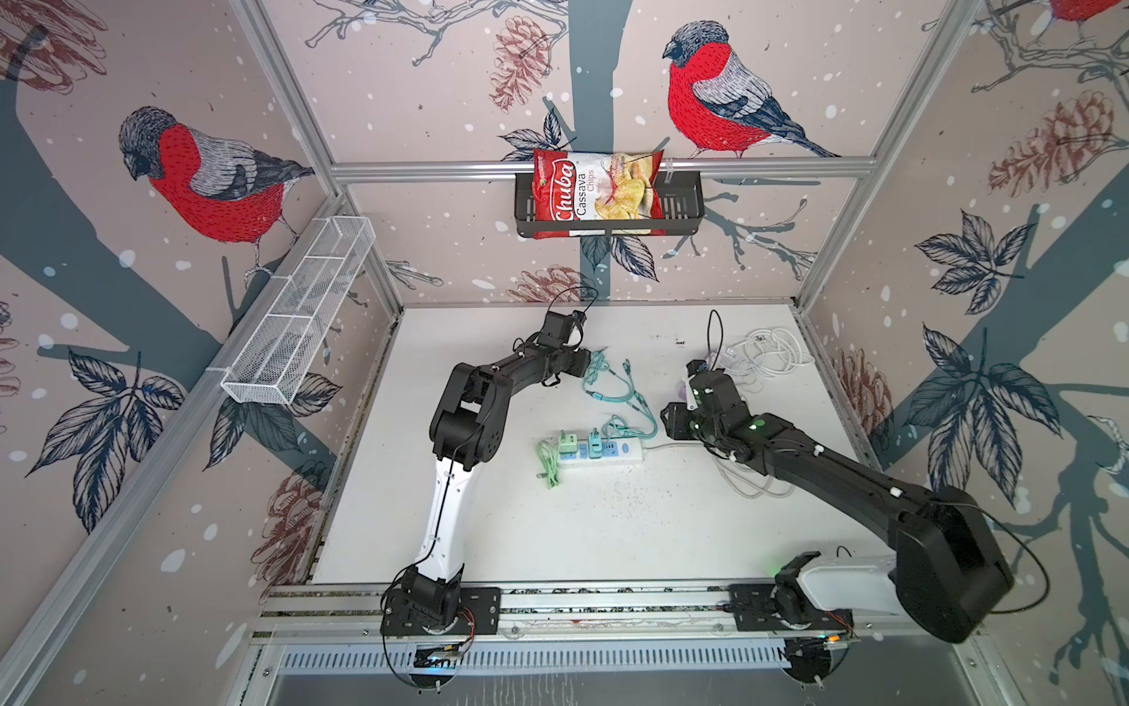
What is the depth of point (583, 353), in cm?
99.3
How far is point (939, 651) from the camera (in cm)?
71.2
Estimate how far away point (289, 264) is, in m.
0.82
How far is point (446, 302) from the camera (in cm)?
127.6
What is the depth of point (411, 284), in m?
1.24
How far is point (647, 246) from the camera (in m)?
1.17
